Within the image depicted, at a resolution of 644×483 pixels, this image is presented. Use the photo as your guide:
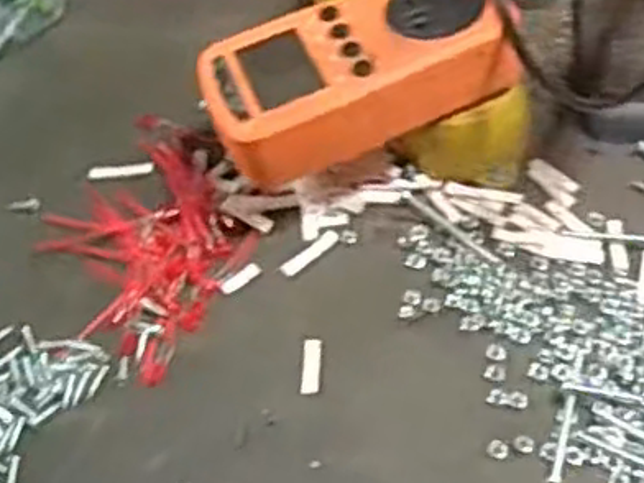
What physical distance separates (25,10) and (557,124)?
283mm

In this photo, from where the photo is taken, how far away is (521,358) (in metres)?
0.374

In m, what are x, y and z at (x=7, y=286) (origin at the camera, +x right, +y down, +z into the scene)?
(-0.135, 0.020, 0.433)

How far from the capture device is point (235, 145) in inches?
15.24

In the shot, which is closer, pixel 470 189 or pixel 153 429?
pixel 153 429

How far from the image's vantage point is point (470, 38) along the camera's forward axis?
0.390m

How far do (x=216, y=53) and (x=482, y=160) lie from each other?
12.0cm

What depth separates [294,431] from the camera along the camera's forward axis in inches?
14.57

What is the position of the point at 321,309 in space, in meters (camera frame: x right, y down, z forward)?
(0.000, 0.028, 0.401)

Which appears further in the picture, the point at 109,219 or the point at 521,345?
the point at 109,219

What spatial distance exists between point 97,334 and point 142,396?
3.8cm

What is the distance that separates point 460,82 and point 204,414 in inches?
6.48

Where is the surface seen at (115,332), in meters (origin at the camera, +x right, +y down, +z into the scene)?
(-0.083, 0.037, 0.404)

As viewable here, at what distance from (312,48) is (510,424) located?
0.555 ft

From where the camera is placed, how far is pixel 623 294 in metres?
0.385

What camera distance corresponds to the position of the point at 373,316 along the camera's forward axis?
1.296 feet

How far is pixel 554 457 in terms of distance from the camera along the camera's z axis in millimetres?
347

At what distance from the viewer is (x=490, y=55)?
15.57 inches

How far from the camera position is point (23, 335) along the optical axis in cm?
40.5

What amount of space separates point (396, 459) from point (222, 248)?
0.408ft

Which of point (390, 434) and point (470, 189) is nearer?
point (390, 434)
